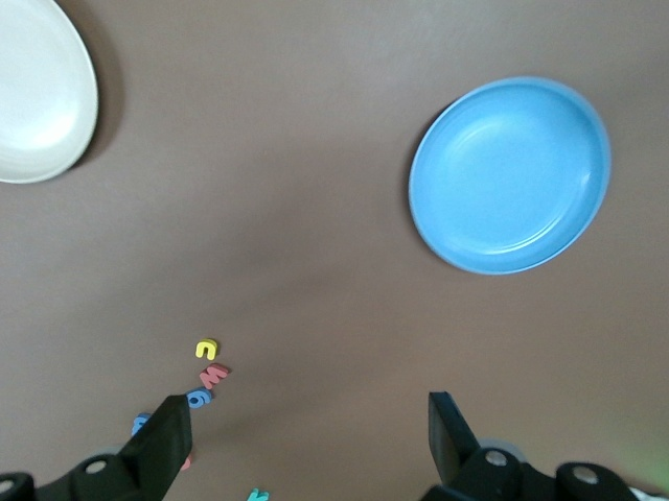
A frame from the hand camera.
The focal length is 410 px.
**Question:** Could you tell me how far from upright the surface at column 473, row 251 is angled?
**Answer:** 66 deg

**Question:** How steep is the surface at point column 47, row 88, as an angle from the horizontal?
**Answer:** 1 deg

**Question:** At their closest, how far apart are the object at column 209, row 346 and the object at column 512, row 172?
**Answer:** 11.0 inches

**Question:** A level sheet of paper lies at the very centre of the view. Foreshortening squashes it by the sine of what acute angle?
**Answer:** 71 deg

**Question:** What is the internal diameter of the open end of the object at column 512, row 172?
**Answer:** 7.5 inches

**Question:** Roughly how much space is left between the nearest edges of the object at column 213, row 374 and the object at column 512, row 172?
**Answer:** 11.6 inches

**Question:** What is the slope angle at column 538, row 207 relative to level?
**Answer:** 3 deg

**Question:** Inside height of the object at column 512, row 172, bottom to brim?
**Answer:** 0.8 inches

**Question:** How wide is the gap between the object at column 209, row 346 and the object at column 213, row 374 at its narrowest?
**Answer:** 0.4 inches

